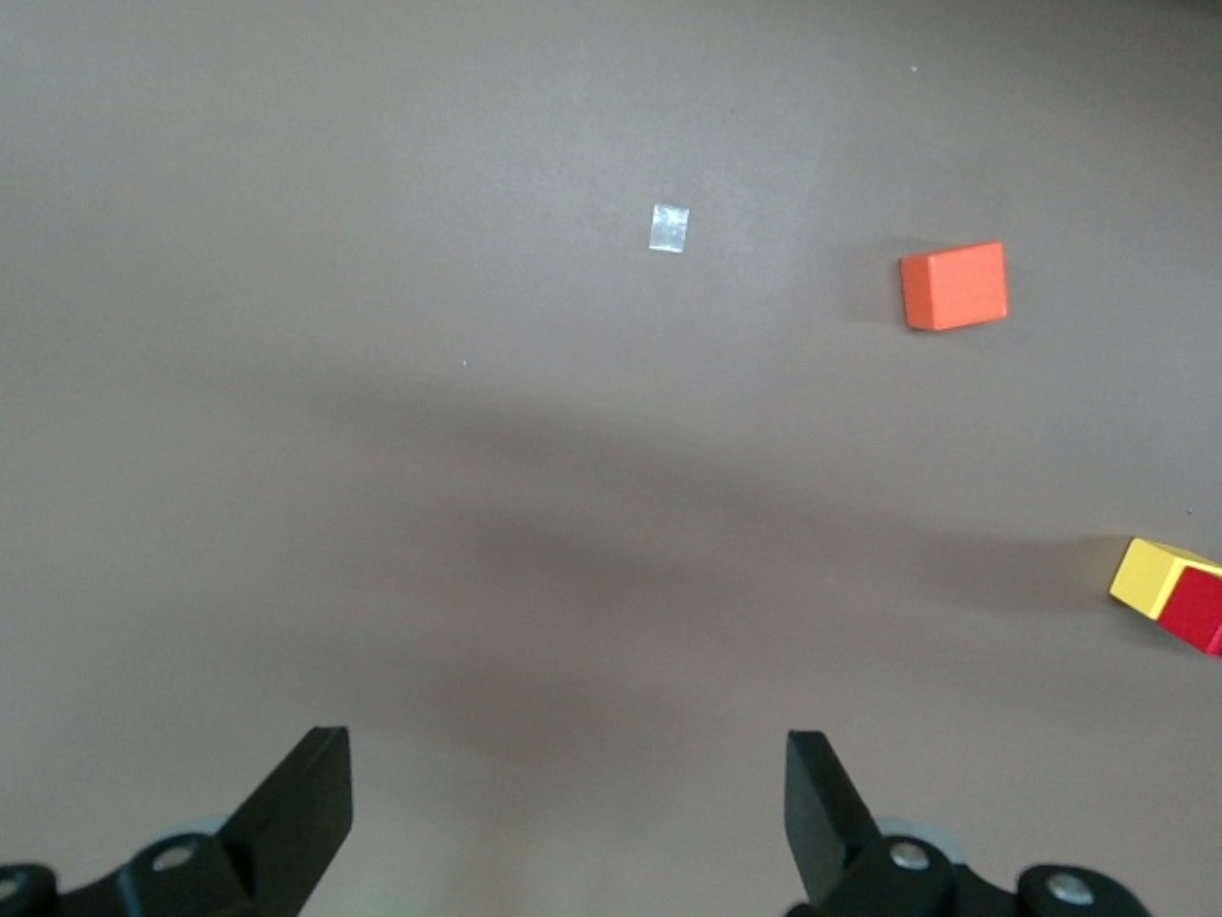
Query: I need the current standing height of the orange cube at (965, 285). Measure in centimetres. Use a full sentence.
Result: The orange cube at (965, 285) stands 5.0cm high.
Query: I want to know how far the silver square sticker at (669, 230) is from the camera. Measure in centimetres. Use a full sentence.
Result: From where the picture was taken, the silver square sticker at (669, 230) is about 51.6cm away.
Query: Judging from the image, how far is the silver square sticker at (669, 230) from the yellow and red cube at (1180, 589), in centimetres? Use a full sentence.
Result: The distance of the silver square sticker at (669, 230) from the yellow and red cube at (1180, 589) is about 44.5cm.
